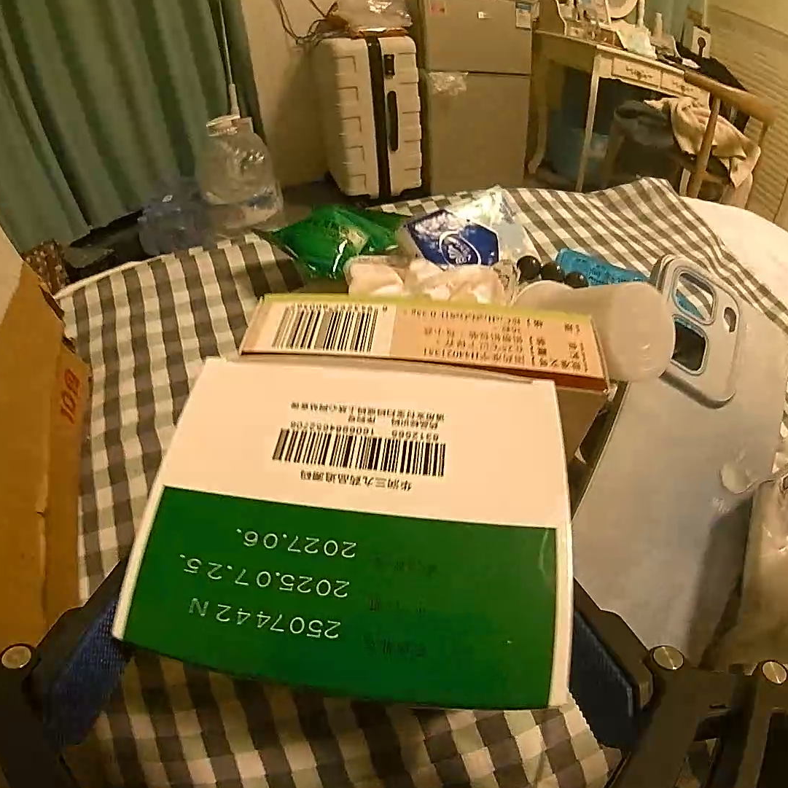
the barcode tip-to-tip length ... 3 cm.
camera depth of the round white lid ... 11 cm.
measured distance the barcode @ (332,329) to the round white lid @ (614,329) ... 8 cm.
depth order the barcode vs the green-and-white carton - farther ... The barcode.
